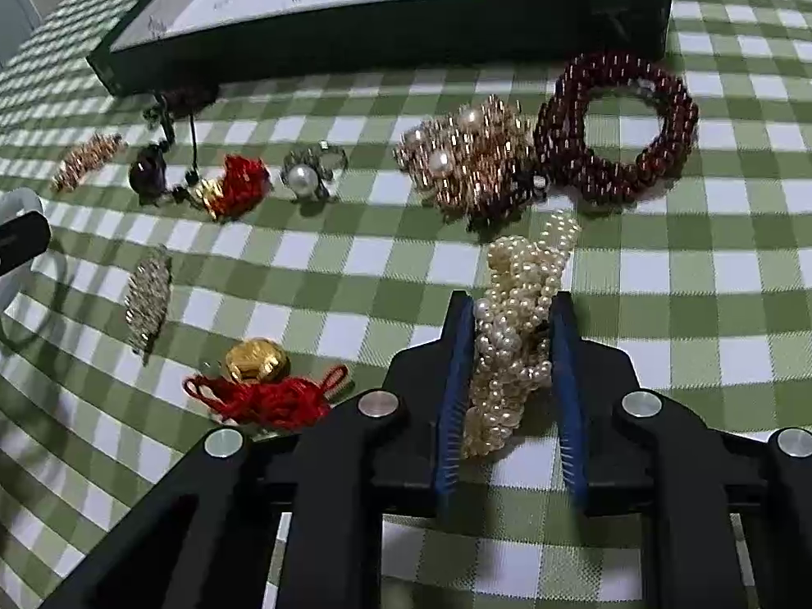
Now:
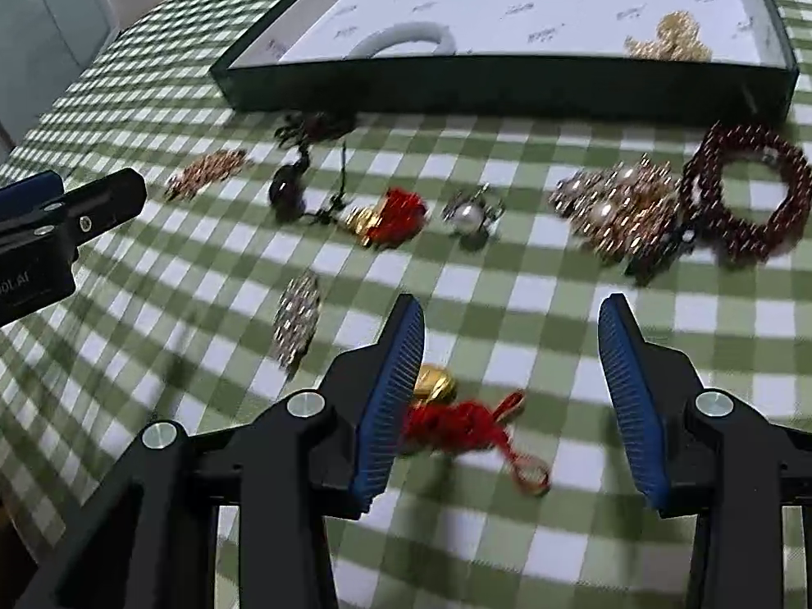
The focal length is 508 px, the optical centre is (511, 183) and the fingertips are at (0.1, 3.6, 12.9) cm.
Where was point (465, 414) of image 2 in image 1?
[290, 390]
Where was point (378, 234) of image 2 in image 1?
[222, 206]
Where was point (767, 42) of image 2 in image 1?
out of view
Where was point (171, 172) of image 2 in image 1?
[58, 166]
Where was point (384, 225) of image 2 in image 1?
[226, 195]
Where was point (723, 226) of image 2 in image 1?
[583, 169]
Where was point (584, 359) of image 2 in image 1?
[420, 325]
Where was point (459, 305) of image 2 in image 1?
[296, 274]
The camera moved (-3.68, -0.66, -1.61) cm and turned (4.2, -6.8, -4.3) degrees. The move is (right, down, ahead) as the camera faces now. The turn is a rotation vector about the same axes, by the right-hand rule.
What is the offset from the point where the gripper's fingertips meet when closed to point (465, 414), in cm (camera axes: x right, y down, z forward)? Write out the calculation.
In image 1: (290, 390)
Lens distortion: too large to triangulate
Depth by eye ≈ 14.0 cm
Right of the camera ≈ -1.4 cm
Down from the camera ≈ 6.9 cm
From the fingertips = (right, down, depth) − fingertips = (-1.4, 6.9, 14.0) − (0.1, 3.6, 12.9) = (-1.5, 3.3, 1.1) cm
Would the fingertips close on that exact spot? no
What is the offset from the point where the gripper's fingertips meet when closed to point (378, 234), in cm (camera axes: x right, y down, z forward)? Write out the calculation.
In image 1: (222, 206)
Lens distortion: too large to triangulate
Depth by eye ≈ 19.7 cm
Right of the camera = (x − centre x) × depth / focal length = (378 − 511) × 19.7 / 508 = -5.2 cm
Down from the camera = (y − centre y) × depth / focal length = (234 − 183) × 19.7 / 508 = 2.0 cm
From the fingertips = (right, down, depth) − fingertips = (-5.2, 2.0, 19.7) − (0.1, 3.6, 12.9) = (-5.3, -1.6, 6.8) cm
Would the fingertips close on that exact spot? no
